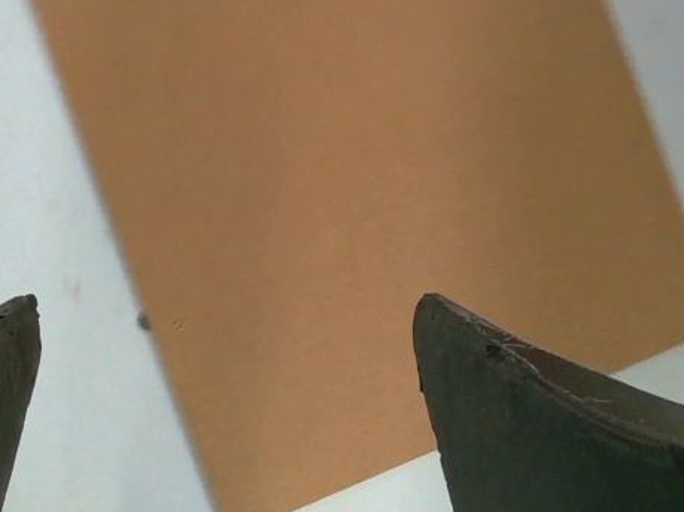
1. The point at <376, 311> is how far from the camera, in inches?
It's about 13.8 in away.
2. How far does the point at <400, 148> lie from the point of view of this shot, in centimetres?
It's about 35.6 cm away.
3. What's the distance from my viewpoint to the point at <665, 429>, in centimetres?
Somewhere near 7.9 cm.
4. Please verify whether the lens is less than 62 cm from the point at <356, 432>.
yes
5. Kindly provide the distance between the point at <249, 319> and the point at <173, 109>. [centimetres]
Around 11.7 cm.
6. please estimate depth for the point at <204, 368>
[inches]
The depth is 12.9 in.
